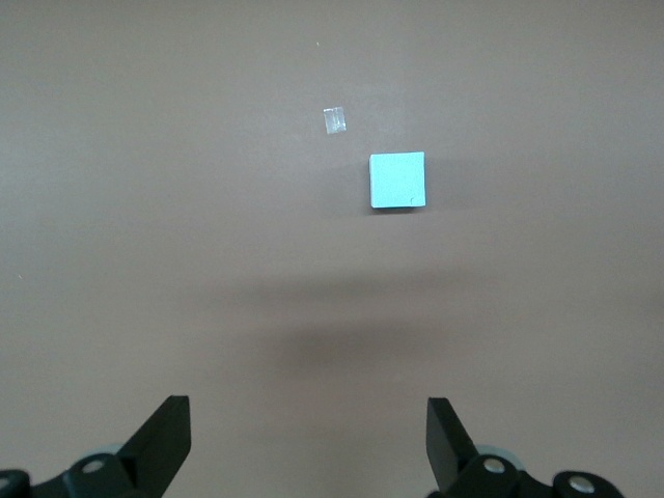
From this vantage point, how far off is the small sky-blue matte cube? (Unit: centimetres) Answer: Approx. 45.5 cm
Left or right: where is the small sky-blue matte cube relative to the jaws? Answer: Right
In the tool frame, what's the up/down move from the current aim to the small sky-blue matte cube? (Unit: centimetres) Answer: Up 12.6 cm
